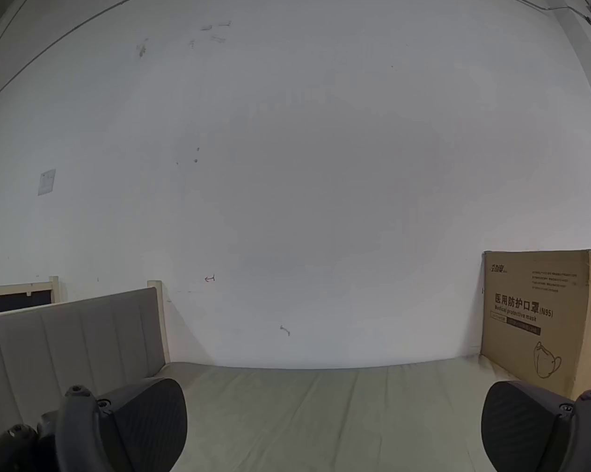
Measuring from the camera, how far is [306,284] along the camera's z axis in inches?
43.37

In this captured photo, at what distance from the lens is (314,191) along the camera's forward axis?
1.13 metres

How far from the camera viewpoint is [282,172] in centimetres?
114.8

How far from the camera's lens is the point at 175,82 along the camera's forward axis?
125.8 centimetres

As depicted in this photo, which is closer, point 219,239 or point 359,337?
point 359,337

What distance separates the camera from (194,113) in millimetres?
1223

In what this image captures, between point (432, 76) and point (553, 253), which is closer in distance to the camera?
point (553, 253)

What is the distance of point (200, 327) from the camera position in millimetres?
1137

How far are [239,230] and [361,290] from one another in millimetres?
582

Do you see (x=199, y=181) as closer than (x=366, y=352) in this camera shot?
No

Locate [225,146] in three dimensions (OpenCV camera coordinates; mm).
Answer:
(-335, -418, 1187)

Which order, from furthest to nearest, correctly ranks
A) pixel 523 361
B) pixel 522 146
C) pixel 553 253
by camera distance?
pixel 522 146 > pixel 523 361 > pixel 553 253

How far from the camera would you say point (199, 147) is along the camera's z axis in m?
1.20

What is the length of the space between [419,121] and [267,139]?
27.99 inches

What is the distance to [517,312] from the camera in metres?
0.74

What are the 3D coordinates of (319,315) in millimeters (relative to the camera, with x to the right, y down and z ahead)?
(98, 336, 1085)

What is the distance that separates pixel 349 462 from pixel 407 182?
1059 mm

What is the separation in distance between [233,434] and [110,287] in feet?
3.49

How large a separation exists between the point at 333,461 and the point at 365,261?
779 mm

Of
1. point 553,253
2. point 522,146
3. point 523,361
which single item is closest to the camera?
point 553,253

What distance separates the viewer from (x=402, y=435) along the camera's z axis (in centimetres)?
51.8

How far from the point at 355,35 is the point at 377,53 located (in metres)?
0.18

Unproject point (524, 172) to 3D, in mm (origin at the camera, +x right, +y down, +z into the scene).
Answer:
(1170, -362, 1012)
